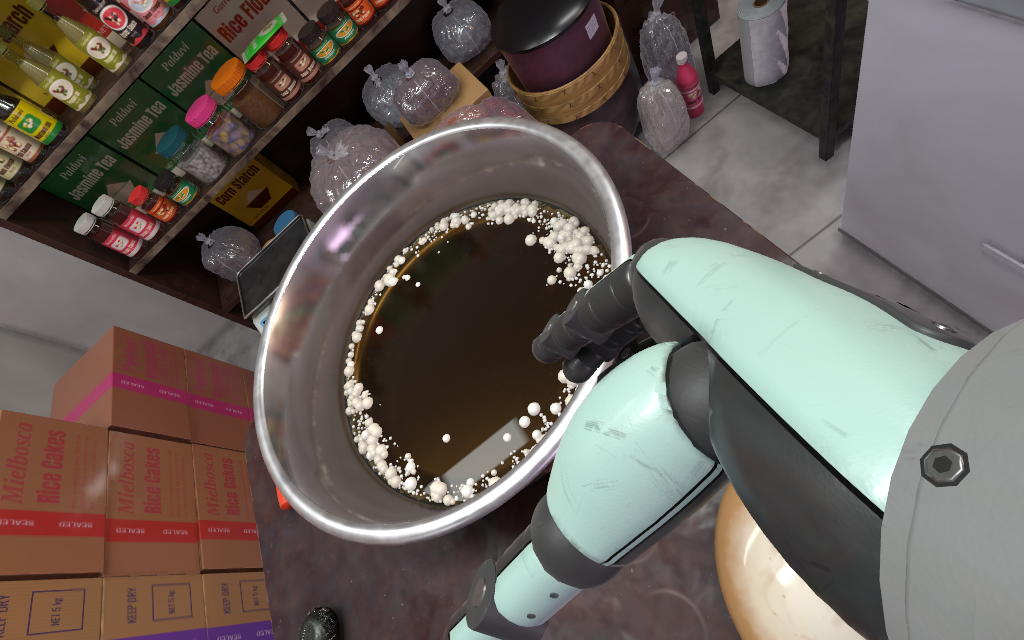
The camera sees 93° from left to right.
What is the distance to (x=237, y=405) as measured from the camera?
6.061ft

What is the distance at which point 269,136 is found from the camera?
5.520ft

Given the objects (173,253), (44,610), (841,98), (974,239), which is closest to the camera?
(974,239)

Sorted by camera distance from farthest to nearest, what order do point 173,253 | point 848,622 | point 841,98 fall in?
1. point 173,253
2. point 841,98
3. point 848,622

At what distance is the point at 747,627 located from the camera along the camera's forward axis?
459 mm

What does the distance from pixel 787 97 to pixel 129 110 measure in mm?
2127

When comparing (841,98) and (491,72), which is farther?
(491,72)

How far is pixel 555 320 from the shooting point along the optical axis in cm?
19.9

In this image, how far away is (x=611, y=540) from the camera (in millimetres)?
96

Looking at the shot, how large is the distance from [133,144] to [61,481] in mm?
1179

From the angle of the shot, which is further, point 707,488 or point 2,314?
point 2,314

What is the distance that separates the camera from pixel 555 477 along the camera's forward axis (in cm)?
10.4

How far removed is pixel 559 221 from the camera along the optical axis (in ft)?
2.422

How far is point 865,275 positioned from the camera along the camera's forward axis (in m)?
1.262

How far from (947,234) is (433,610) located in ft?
3.801

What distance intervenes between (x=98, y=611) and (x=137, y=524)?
9.04 inches

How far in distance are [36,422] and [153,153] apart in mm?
1029

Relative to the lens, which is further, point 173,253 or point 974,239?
point 173,253

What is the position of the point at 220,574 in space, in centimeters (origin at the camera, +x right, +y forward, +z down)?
(-80.8, 135.8, 70.6)

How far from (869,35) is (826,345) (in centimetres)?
102.5

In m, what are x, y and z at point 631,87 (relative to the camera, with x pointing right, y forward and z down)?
(0.398, 1.630, -0.774)

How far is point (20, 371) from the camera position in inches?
80.16

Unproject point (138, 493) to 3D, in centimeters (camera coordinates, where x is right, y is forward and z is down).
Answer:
(-101.3, 132.8, 47.1)
